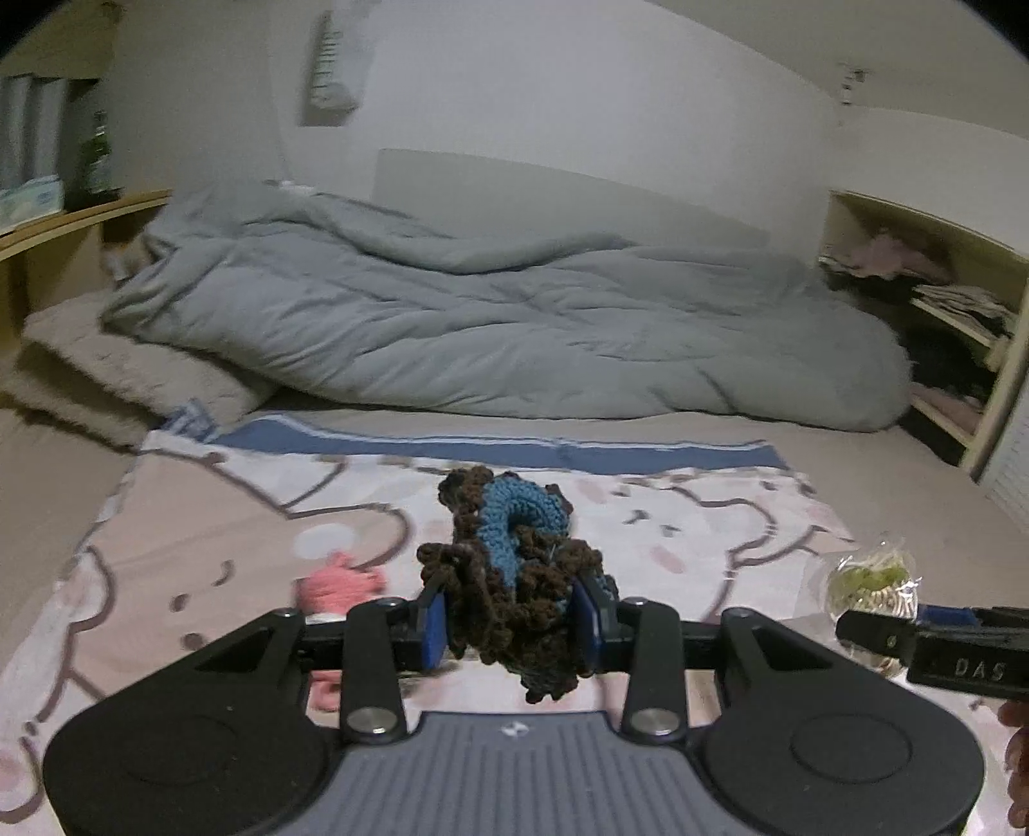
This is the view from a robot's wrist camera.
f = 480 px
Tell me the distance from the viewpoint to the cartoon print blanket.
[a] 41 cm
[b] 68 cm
[a]
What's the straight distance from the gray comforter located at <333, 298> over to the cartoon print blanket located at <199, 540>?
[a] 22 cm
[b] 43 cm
[b]
